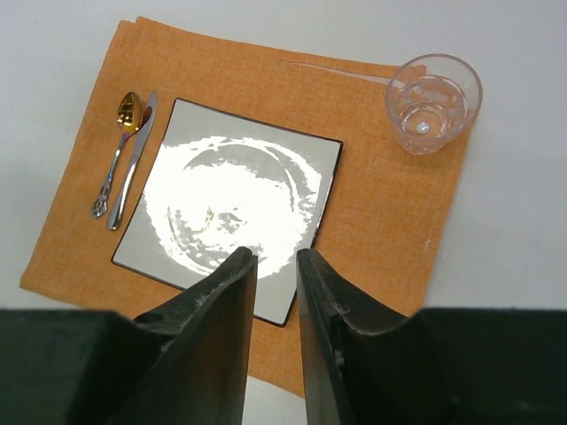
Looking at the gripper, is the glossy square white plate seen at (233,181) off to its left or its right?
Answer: left
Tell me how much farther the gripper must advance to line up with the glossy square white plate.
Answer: 21.2 cm
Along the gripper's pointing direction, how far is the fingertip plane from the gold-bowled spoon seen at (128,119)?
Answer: 29.2 cm
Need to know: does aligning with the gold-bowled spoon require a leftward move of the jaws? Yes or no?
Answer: yes
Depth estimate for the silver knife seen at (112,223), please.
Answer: 42.9 cm
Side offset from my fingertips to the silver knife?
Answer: 20.6 cm left
